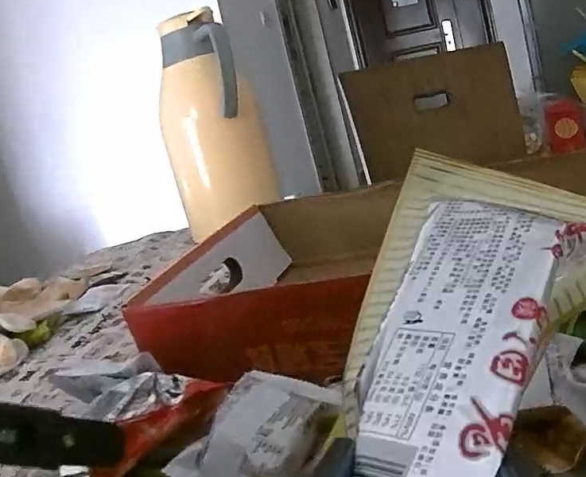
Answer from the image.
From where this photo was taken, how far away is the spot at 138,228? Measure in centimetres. 341.1 centimetres
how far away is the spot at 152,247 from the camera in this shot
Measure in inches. 35.3 inches
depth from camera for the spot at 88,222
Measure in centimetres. 352.7 centimetres
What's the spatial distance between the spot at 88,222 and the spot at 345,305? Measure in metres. 3.465 metres
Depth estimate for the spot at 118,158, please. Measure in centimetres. 331.4 centimetres
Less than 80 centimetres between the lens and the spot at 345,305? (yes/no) yes
